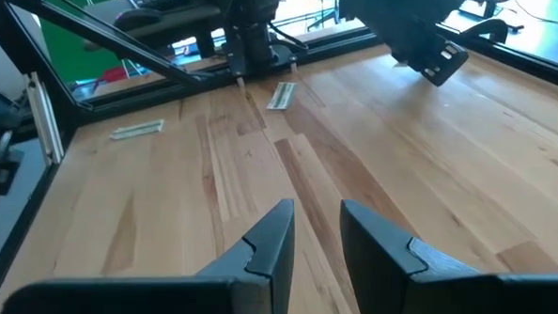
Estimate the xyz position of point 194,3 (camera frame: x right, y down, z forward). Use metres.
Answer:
(-0.239, -0.439, 0.880)

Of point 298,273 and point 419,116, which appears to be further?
point 419,116

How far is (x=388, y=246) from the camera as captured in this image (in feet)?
0.23

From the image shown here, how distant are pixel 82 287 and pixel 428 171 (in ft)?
1.16

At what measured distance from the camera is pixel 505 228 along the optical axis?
0.26 m

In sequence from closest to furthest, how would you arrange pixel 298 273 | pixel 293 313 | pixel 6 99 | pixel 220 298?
1. pixel 220 298
2. pixel 293 313
3. pixel 298 273
4. pixel 6 99

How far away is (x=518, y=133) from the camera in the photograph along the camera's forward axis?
0.35 meters

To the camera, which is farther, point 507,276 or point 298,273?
point 298,273

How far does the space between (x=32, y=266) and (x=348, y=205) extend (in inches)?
14.95

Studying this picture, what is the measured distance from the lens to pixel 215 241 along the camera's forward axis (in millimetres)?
313

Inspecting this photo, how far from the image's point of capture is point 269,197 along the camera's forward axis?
13.68 inches

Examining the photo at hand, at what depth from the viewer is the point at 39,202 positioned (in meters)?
0.41

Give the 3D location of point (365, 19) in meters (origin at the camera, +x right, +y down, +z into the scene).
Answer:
(0.116, -0.183, 0.401)

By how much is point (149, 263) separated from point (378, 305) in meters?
0.29

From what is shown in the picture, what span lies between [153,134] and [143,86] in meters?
0.16

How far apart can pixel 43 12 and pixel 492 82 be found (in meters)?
0.68

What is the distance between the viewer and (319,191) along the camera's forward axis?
0.34m

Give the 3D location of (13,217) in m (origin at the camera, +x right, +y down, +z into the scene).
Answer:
(-0.335, 0.077, 0.397)

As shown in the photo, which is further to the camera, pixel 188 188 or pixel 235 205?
pixel 188 188

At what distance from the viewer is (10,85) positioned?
270.4 cm

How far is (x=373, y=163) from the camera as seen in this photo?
1.184ft

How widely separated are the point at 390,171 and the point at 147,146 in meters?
0.36

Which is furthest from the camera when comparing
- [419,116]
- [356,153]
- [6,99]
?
[6,99]
